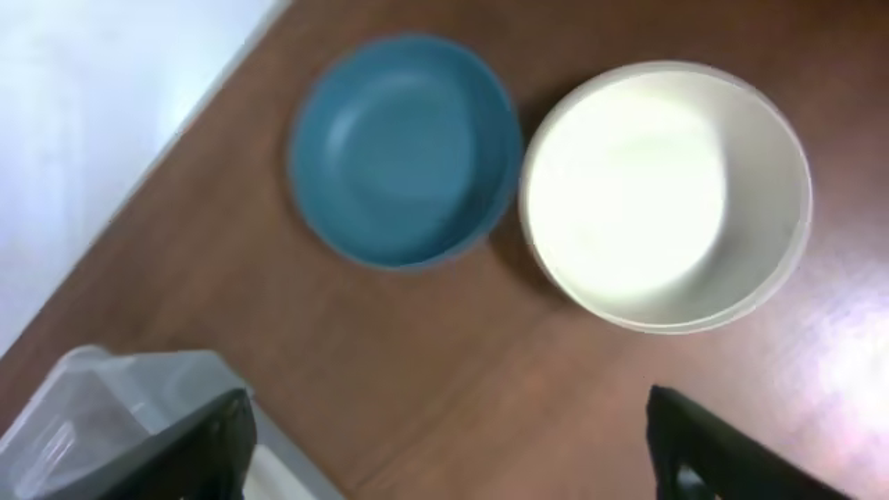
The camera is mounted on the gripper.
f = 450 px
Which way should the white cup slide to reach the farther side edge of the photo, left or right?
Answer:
Left.
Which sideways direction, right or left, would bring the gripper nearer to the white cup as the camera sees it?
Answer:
Right.
